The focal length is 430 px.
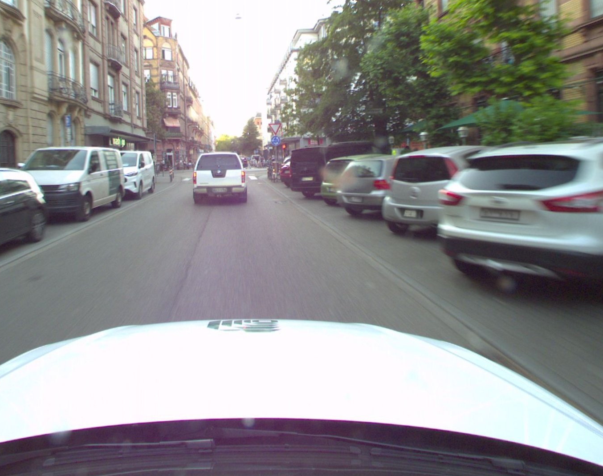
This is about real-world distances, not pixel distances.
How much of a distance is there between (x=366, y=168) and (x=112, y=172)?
753 cm

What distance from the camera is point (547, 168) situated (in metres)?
4.72

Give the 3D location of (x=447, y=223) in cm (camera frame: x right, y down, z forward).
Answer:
(165, -22, 540)

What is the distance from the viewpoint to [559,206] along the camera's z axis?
4.47 metres

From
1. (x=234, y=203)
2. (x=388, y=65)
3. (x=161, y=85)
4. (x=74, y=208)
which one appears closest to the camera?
(x=74, y=208)

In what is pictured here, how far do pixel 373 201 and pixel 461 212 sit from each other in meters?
4.83

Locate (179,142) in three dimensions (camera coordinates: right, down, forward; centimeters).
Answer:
(-1741, -1331, 5807)

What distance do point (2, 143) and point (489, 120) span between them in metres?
16.4

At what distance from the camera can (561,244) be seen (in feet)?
14.8

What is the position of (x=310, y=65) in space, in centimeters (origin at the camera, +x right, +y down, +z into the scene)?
(50, -1100, 2677)

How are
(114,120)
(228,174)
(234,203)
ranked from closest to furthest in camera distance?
(228,174) → (234,203) → (114,120)

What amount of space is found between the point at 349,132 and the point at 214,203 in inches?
524

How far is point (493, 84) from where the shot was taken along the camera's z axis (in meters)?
14.3

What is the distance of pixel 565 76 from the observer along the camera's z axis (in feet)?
45.5

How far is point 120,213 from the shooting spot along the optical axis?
39.0 feet

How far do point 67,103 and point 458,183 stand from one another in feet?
57.6

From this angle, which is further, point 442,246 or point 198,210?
point 198,210

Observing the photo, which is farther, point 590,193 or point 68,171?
point 68,171

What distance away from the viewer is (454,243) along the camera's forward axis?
525cm

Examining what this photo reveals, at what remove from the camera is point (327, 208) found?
12.8m

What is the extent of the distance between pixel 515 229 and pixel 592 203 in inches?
26.5

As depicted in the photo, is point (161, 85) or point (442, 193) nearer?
point (442, 193)

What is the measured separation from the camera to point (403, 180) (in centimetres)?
811
